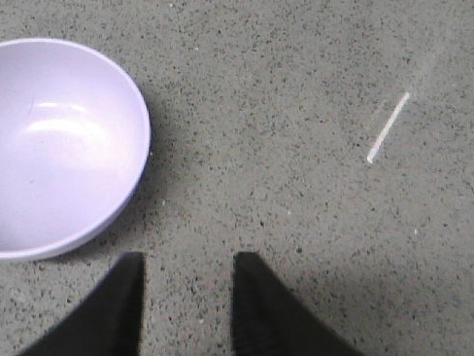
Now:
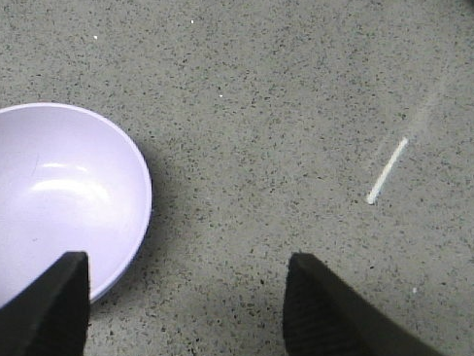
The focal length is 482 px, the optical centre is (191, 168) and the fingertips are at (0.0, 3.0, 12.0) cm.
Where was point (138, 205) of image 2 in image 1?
[137, 148]
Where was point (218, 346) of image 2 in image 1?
[217, 285]
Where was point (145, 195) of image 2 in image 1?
[144, 138]
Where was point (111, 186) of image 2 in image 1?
[109, 127]
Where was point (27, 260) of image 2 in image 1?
[25, 201]
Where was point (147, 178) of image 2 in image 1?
[146, 120]
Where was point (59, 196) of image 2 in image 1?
[56, 138]
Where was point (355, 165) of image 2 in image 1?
[357, 109]
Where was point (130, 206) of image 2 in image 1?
[129, 148]
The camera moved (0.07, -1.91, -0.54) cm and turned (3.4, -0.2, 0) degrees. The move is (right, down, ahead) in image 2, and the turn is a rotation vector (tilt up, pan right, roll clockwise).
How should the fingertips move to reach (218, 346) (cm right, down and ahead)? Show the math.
Same point in image 1: (217, 285)
Lens distortion: small
Corrected for the turn = (217, 285) rotated by (-3.4, 0.2, 0) degrees = (219, 316)
Disparity in y = 316 − 346 = -30 px
Pixels from centre = 316 − 168 = 148 px
Depth = (focal length × move down − pixels from centre × move ahead) ÷ disparity = (482 × (-1.91) − 148 × (-0.54)) ÷ (-30) = (-920.62 − (-79.92)) ÷ (-30) = -840.7 ÷ (-30) = 28.0 cm
Right of the camera = (x − centre x) × depth ÷ focal length = (218 − 191) × 28.0 ÷ 482 = 1.6 cm
Down from the camera = (y − centre y) × depth ÷ focal length = (346 − 168) × 28.0 ÷ 482 = 10.3 cm
Offset = (right, down, depth) − fingertips = (1.6, 10.3, 28.0) − (0.0, 3.0, 12.0) = (1.6, 7.3, 16.0) cm
Would closing now pinch that exact spot? no
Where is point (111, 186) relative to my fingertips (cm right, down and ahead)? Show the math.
Same point in image 1: (109, 127)
Lens distortion: small
Corrected for the turn = (109, 127) rotated by (-3.4, 0.2, 0) degrees = (111, 156)
Disparity in y = 156 − 186 = -30 px
Pixels from centre = 156 − 168 = -12 px
Depth = (focal length × move down − pixels from centre × move ahead) ÷ disparity = (482 × (-1.91) − (-12) × (-0.54)) ÷ (-30) = (-920.62 − 6.48) ÷ (-30) = -927.1 ÷ (-30) = 30.9 cm
Right of the camera = (x − centre x) × depth ÷ focal length = (111 − 191) × 30.9 ÷ 482 = -5.1 cm
Down from the camera = (y − centre y) × depth ÷ focal length = (186 − 168) × 30.9 ÷ 482 = 1.2 cm
Offset = (right, down, depth) − fingertips = (-5.1, 1.2, 30.9) − (0.0, 3.0, 12.0) = (-5.1, -1.8, 18.9) cm
Would closing now pinch that exact spot? no
